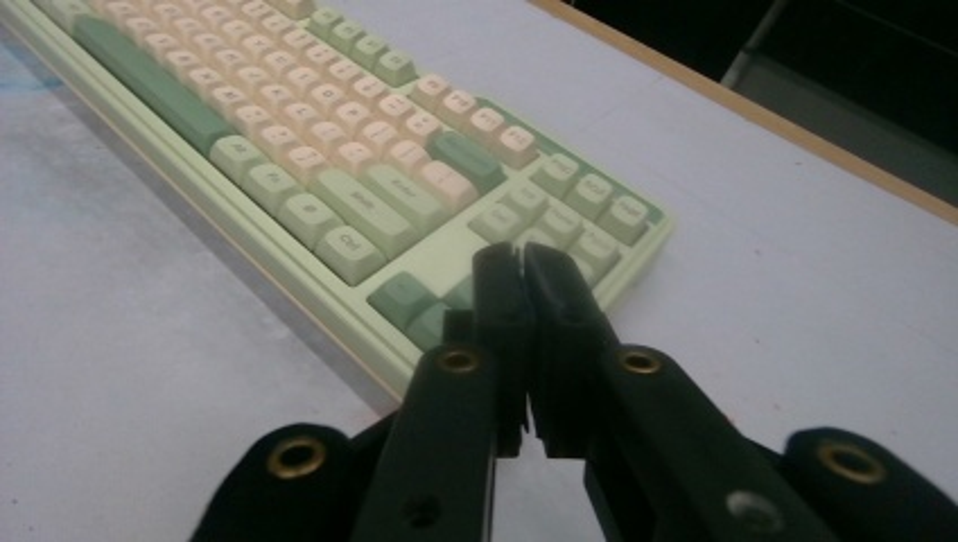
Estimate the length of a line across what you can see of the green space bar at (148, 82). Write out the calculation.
True size ≈ 1.8 cm
Opposite edges: (137, 96), (161, 68)
Apparent size = √((161 - 137)² + (96 - 68)²) = 37 px
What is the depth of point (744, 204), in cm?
32.0
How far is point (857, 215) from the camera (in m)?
0.345
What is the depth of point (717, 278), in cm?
26.6
